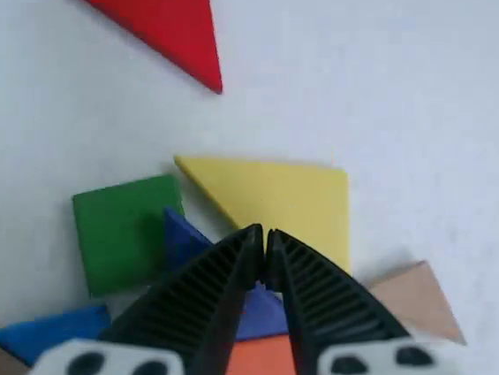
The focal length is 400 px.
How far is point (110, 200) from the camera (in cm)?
13.9
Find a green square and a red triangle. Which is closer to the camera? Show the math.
Green square: at (125, 230), depth: about 13.8 cm
Red triangle: at (141, 4), depth: about 16.5 cm
Compare the depths: 13.8 < 16.5
Closer to the camera: green square
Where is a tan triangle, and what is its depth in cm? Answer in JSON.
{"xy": [416, 302], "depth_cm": 15.0}
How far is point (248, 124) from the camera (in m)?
0.16
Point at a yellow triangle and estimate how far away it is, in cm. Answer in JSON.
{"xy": [280, 199], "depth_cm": 15.2}
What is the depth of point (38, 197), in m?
0.14
